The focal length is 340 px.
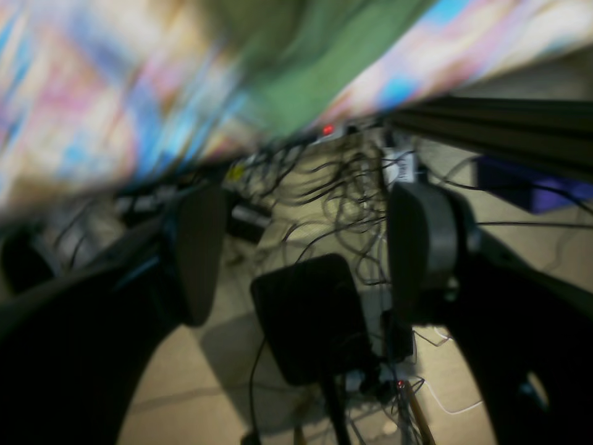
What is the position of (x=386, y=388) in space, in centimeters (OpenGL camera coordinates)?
(30.1, -55.5, -109.8)

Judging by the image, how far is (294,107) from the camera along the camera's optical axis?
0.363 feet

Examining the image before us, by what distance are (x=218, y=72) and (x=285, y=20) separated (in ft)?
0.08

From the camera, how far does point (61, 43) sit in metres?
0.10

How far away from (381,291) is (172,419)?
2.642 ft

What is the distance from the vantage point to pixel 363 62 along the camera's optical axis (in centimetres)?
10.8

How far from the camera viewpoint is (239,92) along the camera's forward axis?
4.24 inches

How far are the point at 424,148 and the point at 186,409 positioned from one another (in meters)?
1.08

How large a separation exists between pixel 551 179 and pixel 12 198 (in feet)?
1.37

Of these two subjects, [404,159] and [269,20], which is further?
[404,159]

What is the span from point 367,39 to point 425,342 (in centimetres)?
118.3

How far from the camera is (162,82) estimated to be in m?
0.10

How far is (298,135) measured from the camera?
11.9cm

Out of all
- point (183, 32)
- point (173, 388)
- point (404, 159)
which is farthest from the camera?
point (173, 388)

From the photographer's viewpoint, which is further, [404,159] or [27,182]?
[404,159]

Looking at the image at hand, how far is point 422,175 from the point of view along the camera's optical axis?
86.7 centimetres

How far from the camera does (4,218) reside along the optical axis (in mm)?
117

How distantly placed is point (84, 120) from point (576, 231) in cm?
128.4

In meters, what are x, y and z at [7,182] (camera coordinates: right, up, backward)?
(-0.091, 0.013, -0.111)

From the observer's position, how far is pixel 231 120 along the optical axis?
111 millimetres

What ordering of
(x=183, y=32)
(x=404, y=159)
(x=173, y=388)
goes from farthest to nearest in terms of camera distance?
1. (x=173, y=388)
2. (x=404, y=159)
3. (x=183, y=32)

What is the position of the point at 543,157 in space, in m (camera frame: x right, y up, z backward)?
(0.256, 0.067, -0.332)

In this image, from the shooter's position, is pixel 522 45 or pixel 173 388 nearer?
pixel 522 45
